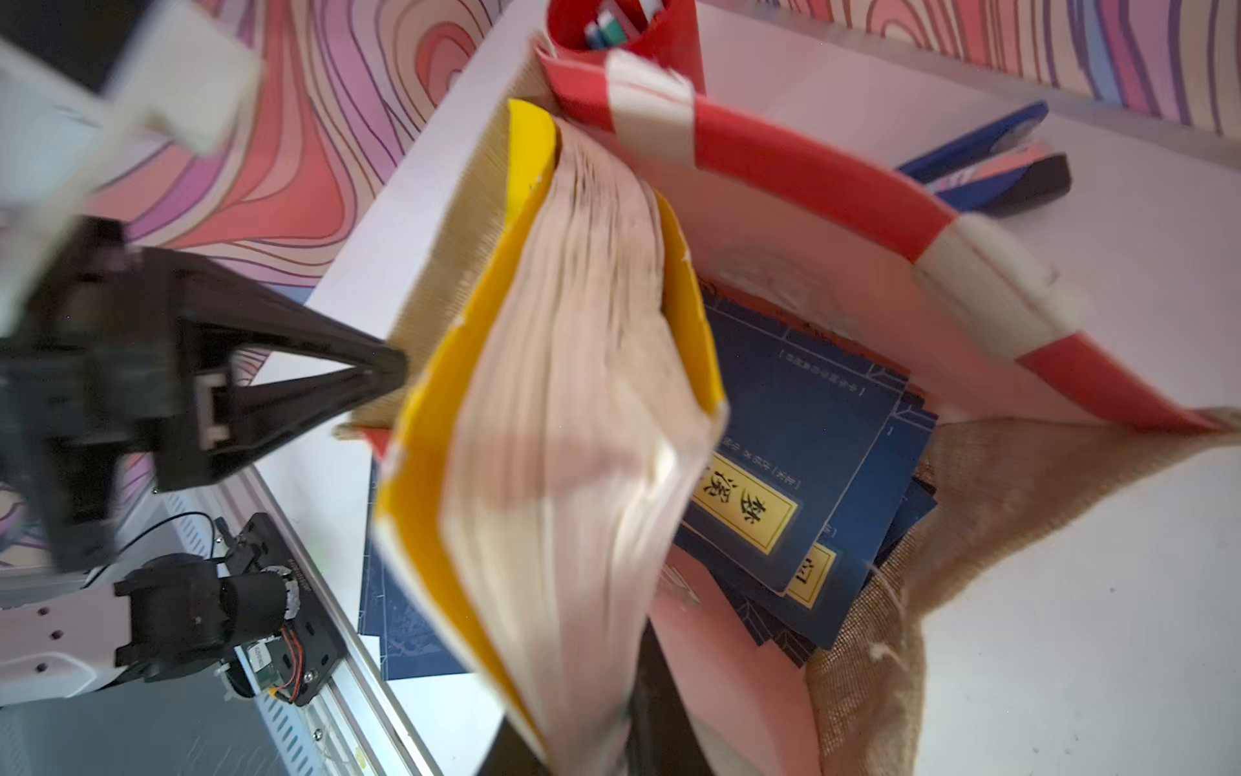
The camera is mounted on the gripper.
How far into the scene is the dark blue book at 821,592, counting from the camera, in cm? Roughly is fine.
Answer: 21
